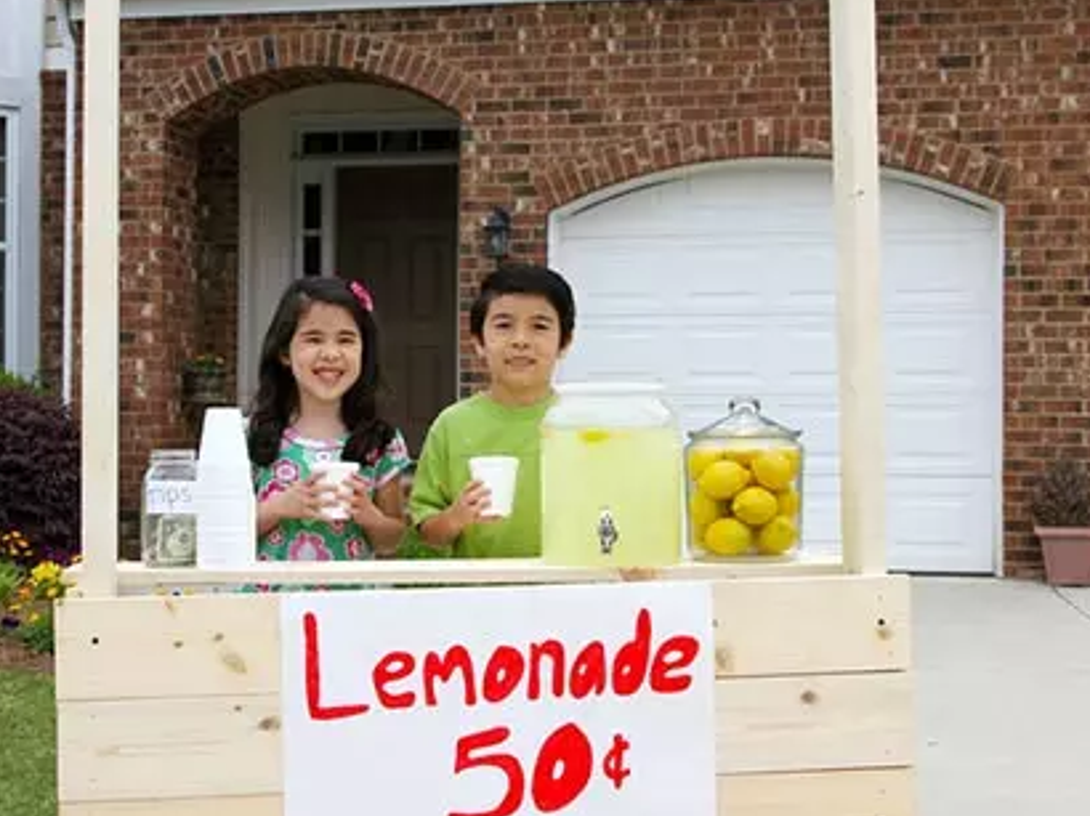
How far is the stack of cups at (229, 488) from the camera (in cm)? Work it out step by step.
Opposite edges: (225, 407), (225, 569)
Real size ~ 27.1 cm
Size in the image = 569 - 407 = 162 px
Focal length ~ 1870 px
Distance = focal length * real size / size in the image = 1870 * 27.1 / 162 = 312.8 cm
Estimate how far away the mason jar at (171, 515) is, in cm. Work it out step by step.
Opposite edges: (168, 449), (168, 567)
Real size ~ 19.9 cm
Size in the image = 567 - 449 = 118 px
Distance = focal length * real size / size in the image = 1870 * 19.9 / 118 = 315.4 cm
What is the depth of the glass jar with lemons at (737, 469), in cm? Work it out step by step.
Opposite edges: (744, 397), (744, 558)
Real size ~ 26.5 cm
Size in the image = 558 - 397 = 161 px
Distance = focal length * real size / size in the image = 1870 * 26.5 / 161 = 307.8 cm
